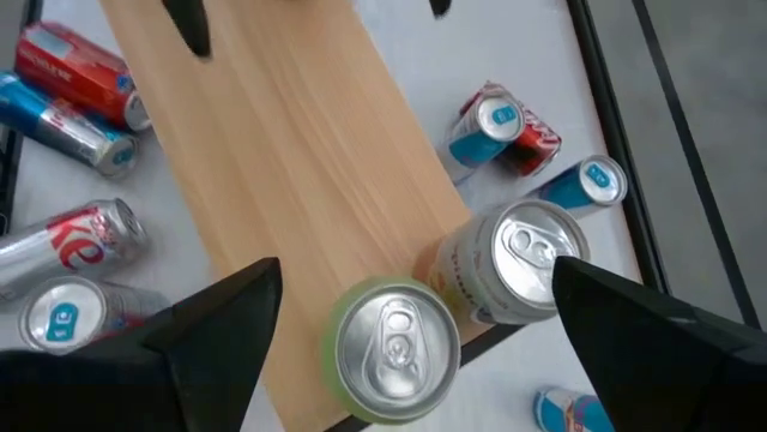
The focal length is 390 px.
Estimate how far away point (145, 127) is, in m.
0.43
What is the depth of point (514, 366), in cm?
44.3
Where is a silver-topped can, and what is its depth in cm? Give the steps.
Pixel: (485, 265)
Opposite edges: (475, 218), (542, 319)
Apparent size = sqrt((542 - 475)**2 + (319 - 218)**2) = 121 px
Physical size ~ 6.0 cm
Distance from the camera = focal length * physical size / apparent size = 390 * 6.0 / 121 = 19.3 cm
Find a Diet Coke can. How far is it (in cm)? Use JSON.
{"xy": [89, 239], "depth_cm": 33.7}
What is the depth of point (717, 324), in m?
0.07
